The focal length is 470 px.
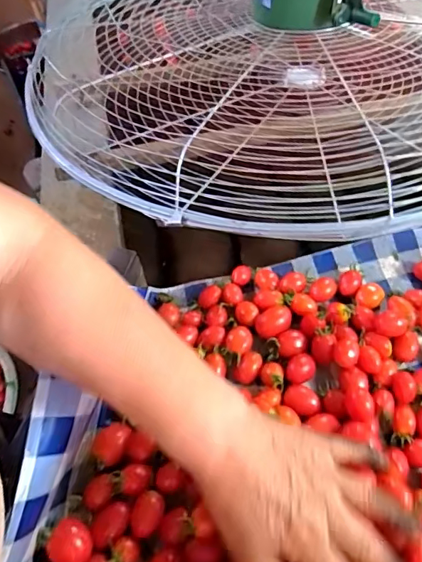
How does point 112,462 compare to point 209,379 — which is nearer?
point 209,379

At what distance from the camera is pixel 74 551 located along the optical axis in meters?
0.396

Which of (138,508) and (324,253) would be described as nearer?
(138,508)

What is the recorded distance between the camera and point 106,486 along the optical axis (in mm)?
421

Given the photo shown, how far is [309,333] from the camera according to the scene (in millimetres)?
474

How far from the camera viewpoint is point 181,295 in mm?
532

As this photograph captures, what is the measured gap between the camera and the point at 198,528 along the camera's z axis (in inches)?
15.26

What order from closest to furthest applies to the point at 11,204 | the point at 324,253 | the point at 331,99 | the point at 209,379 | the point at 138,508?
the point at 11,204 < the point at 209,379 < the point at 138,508 < the point at 324,253 < the point at 331,99

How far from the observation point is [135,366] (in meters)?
0.319

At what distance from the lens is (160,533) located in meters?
0.406

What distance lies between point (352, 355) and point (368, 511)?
13.1 centimetres

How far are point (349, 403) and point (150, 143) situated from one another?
15.73 inches

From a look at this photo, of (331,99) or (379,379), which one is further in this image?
(331,99)

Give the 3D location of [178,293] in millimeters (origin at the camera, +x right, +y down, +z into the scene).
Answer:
(-33, 9, 533)

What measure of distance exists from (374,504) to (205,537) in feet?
0.413

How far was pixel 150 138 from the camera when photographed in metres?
0.621

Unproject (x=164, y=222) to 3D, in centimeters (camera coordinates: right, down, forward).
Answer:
(-4.1, -5.7, 44.4)

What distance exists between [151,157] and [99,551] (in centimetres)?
40.7

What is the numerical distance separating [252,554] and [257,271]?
0.258 meters

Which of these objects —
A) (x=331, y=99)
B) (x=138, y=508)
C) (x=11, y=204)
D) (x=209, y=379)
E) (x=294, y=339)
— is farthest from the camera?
(x=331, y=99)

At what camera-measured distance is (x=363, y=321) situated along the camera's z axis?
1.564ft

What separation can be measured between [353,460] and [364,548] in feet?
0.179

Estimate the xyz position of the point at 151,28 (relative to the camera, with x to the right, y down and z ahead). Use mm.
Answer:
(-107, -446, 784)
